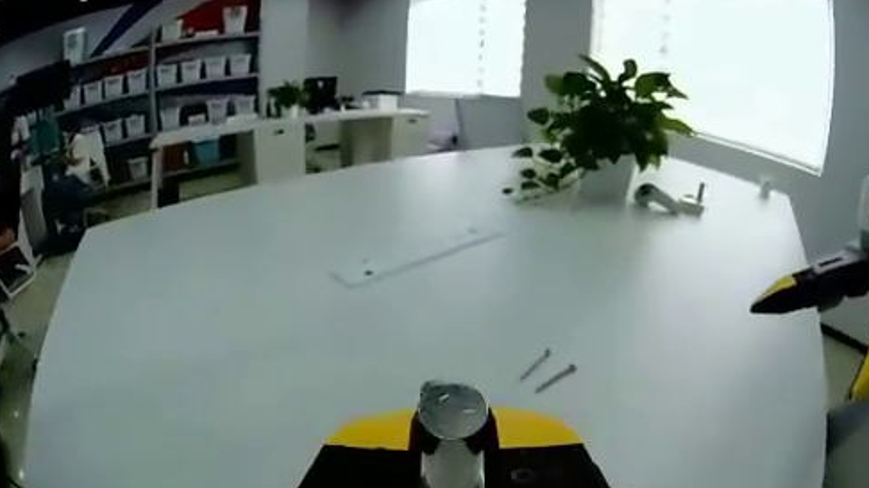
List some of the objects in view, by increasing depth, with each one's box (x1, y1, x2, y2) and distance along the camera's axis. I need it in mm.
green potted plant: [506, 55, 692, 200], 817 mm
white desk: [150, 109, 429, 207], 2597 mm
green potted plant: [268, 80, 306, 116], 2910 mm
white plastic bin: [161, 20, 182, 43], 3272 mm
white plastic bin: [125, 114, 147, 138], 3407 mm
white plastic bin: [156, 63, 179, 88], 3454 mm
white plastic bin: [127, 157, 148, 181], 3472 mm
white plastic bin: [181, 59, 202, 84], 3645 mm
white plastic bin: [224, 5, 249, 34], 3723 mm
white plastic bin: [204, 55, 227, 79], 3858 mm
white plastic bin: [229, 54, 252, 77], 4060 mm
white plastic bin: [207, 97, 231, 123], 4088 mm

